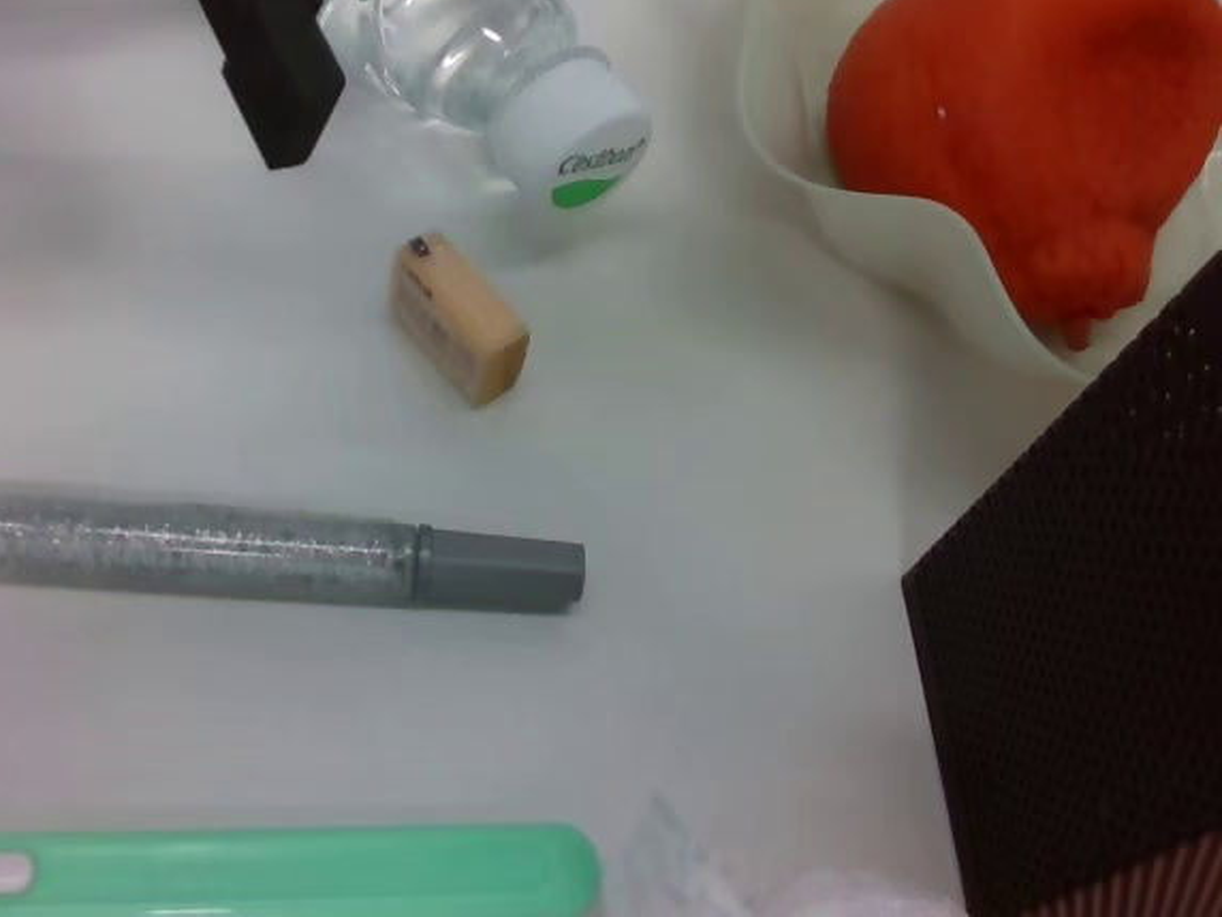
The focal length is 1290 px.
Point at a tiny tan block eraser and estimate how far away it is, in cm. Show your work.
Pixel: (445, 302)
Edges: (399, 253), (513, 381)
Span in pixels = √((513 - 399)² + (381 - 253)²) = 171 px
Real span ≈ 3.5 cm
Depth = focal length · real span / span in pixels = 1290 · 3.5 / 171 = 26.4 cm
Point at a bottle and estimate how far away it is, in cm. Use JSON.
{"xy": [445, 9], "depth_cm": 27.7}
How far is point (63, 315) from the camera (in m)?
0.267
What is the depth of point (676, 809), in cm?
23.6
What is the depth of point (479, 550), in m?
0.241
